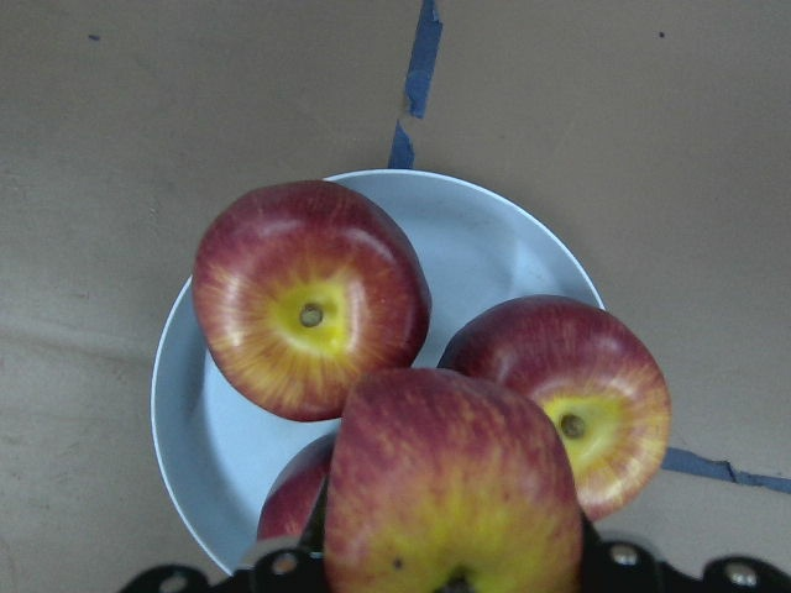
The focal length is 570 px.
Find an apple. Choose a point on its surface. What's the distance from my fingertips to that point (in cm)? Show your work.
Where the fingertips would meet: at (441, 507), depth ≈ 16.0 cm
Apple: at (312, 297), depth ≈ 16.6 cm
Ahead = object depth - fingertip depth = 16.6 - 16.0 = 0.6 cm
Right of the fingertips ≈ -3.7 cm
Down from the fingertips ≈ -5.9 cm
Straight-line distance = sqrt(ahead^2 + right^2 + down^2) = sqrt(0.6^2 + (-3.7)^2 + (-5.9)^2) = 7.0 cm
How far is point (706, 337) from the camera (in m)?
0.24
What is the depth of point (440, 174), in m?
0.21
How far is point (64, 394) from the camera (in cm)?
23.4
